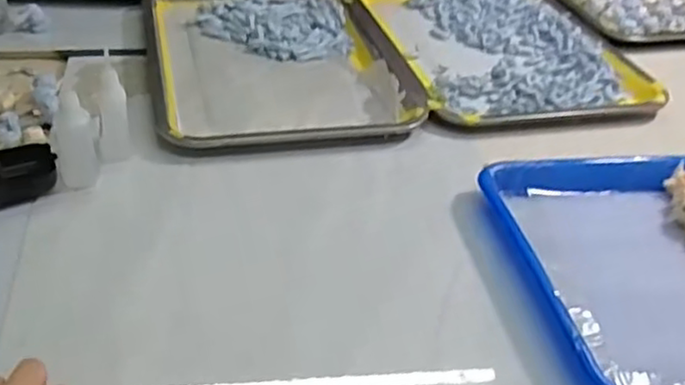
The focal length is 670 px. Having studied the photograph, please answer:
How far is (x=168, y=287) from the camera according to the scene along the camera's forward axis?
18.52 inches

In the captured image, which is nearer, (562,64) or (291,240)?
(291,240)

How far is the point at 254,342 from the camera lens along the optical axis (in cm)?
44.1

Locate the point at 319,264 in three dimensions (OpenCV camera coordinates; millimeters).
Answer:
(-18, 55, 505)

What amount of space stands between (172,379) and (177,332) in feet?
0.133

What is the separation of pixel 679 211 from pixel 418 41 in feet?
1.187

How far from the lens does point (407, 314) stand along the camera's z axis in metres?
0.475

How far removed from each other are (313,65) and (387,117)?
123 mm

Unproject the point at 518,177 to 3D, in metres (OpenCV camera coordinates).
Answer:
(0.147, -0.012, 0.591)

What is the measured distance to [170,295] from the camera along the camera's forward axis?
1.516 feet

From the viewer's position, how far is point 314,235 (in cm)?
52.9

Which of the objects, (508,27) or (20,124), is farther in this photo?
(508,27)

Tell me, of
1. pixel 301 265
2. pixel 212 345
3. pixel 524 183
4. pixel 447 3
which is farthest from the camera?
pixel 447 3

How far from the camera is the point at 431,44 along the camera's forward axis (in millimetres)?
814

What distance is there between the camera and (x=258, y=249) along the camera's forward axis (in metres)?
0.512

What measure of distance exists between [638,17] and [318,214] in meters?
0.550

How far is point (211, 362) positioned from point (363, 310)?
11.6 cm

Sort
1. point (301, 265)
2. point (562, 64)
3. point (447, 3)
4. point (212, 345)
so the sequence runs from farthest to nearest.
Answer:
point (447, 3) > point (562, 64) > point (301, 265) > point (212, 345)

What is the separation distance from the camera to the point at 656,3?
907 millimetres

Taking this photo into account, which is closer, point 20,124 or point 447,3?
point 20,124

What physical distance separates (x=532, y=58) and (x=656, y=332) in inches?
15.48

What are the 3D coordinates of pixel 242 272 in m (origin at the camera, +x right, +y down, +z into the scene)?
(-0.075, 0.060, 0.491)

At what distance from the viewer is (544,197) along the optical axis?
23.42 inches
